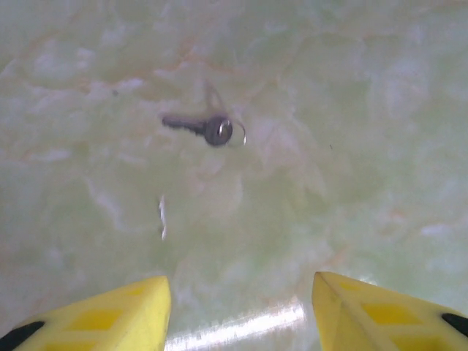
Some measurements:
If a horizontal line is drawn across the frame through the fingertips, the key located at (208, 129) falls above it.
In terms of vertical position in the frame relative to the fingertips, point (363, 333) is further down.
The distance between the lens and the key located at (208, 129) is 0.173 m.
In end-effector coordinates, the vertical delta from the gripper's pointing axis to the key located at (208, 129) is 0.025 m up.
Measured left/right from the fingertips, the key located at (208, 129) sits 0.018 m to the left.
